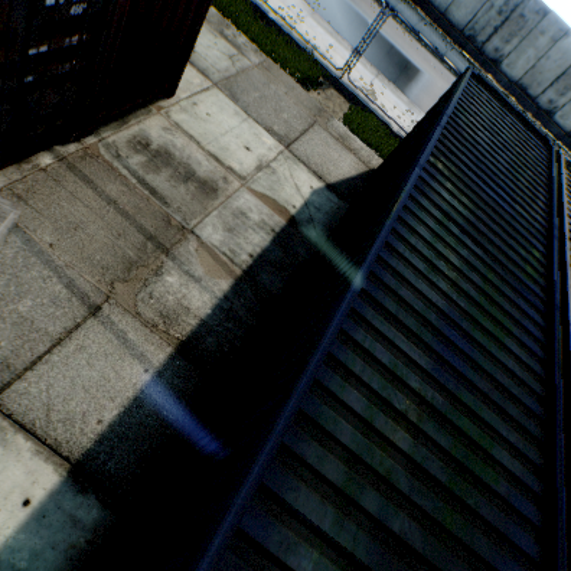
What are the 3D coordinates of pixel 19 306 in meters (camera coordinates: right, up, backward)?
(-3.17, -0.26, -5.37)

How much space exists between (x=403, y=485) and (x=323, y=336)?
117cm

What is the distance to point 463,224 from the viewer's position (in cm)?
606

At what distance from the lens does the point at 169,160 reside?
325 inches

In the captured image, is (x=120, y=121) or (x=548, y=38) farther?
(x=548, y=38)

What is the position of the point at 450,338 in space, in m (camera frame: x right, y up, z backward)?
(1.58, -0.52, -4.47)

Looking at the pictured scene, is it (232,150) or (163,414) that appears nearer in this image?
(163,414)

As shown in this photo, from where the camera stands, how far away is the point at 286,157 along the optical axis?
10349mm

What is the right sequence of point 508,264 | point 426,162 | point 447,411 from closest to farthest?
point 447,411, point 508,264, point 426,162

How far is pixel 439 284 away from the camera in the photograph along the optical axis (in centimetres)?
490

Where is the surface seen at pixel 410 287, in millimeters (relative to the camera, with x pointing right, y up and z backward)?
(1226, -38, -4619)

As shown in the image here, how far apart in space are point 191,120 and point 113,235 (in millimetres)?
3636

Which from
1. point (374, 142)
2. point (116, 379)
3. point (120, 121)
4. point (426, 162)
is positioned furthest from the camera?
point (374, 142)

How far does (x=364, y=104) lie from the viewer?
14352 millimetres

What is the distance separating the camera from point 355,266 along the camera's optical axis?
4.44 metres

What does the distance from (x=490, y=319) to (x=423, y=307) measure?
1121 mm

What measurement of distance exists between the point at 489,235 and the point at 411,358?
309 centimetres

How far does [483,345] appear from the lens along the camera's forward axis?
4.71m

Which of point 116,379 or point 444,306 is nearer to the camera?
point 444,306

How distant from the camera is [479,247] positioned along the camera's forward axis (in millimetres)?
5985

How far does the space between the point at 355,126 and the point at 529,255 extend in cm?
757

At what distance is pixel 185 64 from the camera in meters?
8.85

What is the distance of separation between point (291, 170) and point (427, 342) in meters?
6.75
